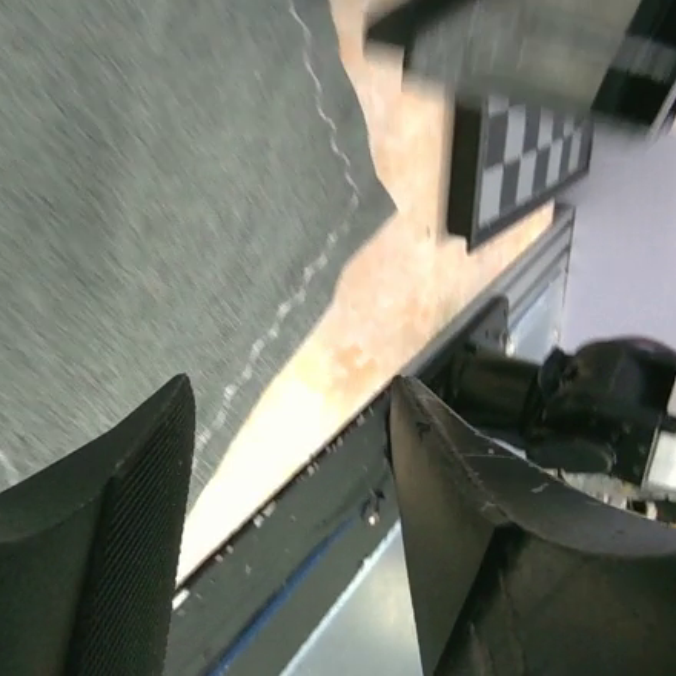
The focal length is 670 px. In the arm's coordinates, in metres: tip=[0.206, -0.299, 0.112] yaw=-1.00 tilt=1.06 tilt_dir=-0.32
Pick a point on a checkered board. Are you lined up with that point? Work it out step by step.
Checkered board: pixel (520, 146)
Where the gripper would land if lowered straight down: (32, 314)
Offset right in the picture ≈ 0.375 m
Offset up in the picture ≈ 0.036 m
Picture right, in the arm's axes = (cos(yaw), sin(yaw)) = (cos(-1.00), sin(-1.00)) = (0.540, -0.841)
Picture up, in the arm's axes = (-sin(yaw), cos(yaw)) = (0.841, 0.540)
Move = offset right · picture right + offset up · picture up = 0.375 · (0.540, -0.841) + 0.036 · (0.841, 0.540) = (0.233, -0.296) m
Target = tip + move = (0.206, -0.299) + (0.233, -0.296) = (0.439, -0.595) m
Length of the move = √(0.233² + (-0.296)²) = 0.377 m
Lined up (within 0.02 m)? 0.377 ≥ 0.02, so no
